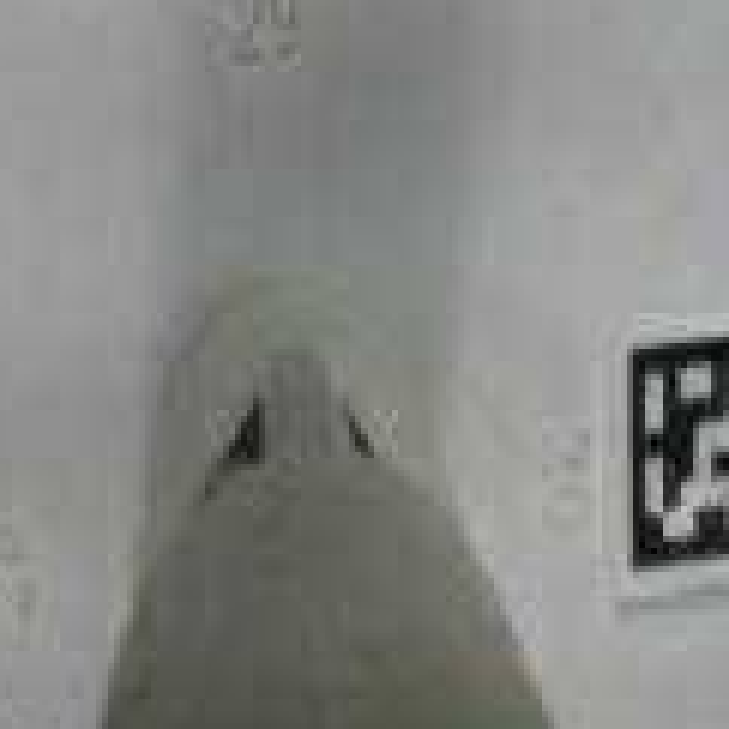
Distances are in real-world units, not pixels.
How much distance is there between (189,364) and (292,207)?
0.02m

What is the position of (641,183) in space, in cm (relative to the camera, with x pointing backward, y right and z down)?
(-14.7, 4.1, -1.5)

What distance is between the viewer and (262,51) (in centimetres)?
13.6

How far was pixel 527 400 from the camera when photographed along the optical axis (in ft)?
0.48

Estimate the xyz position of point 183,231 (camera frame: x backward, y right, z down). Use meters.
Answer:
(-0.137, -0.026, -0.011)

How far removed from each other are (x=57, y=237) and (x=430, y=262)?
0.06 meters

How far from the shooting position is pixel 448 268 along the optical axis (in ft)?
0.47

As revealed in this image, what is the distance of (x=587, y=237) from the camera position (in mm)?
146

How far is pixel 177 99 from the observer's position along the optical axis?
13.5cm

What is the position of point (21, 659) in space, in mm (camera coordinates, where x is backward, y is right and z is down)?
(-140, -52, 25)

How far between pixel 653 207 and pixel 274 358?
0.191ft

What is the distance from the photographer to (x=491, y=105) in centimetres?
14.2

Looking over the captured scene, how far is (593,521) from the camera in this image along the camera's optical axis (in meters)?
0.15

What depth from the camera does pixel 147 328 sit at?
0.14 meters

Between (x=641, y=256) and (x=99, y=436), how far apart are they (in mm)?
82

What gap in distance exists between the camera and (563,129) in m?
0.14

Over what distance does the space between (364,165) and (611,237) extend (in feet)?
0.12

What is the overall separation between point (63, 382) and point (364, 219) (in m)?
0.05
